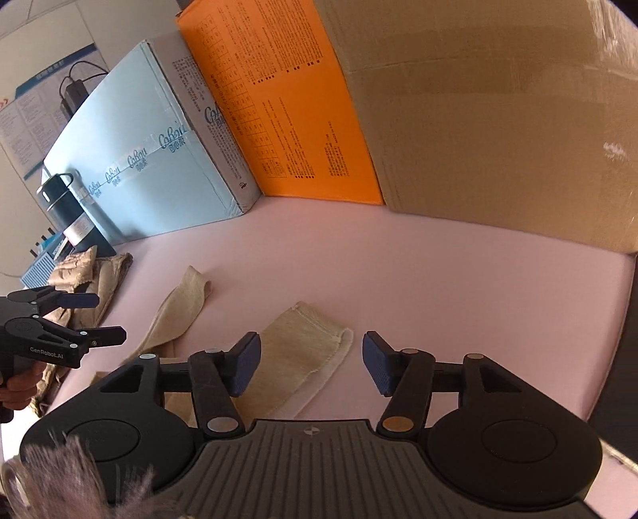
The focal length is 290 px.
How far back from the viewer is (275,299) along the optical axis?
256 mm

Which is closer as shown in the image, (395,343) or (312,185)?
(395,343)

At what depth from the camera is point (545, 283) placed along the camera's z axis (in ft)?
0.53

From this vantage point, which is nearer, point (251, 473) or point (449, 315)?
point (251, 473)

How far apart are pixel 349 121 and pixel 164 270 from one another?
1.001ft

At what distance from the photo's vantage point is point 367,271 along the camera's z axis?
0.24 meters

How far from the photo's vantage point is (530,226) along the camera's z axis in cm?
18.9

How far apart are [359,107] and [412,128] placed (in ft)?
0.15

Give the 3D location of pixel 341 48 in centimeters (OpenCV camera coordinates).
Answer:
(2.3, -16.0, 17.5)

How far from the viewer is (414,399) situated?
0.216 feet

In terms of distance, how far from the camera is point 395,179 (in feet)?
0.81

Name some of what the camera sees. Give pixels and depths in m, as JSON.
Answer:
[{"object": "dark blue insulated flask", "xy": [70, 212], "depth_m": 0.432}]

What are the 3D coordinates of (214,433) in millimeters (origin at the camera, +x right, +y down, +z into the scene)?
(-20, 35, 53)

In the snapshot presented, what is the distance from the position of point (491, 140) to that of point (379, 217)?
0.14m

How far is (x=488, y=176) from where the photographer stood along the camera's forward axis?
18.5 centimetres

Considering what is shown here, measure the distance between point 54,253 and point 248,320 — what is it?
30.71 inches

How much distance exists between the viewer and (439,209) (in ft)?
0.79
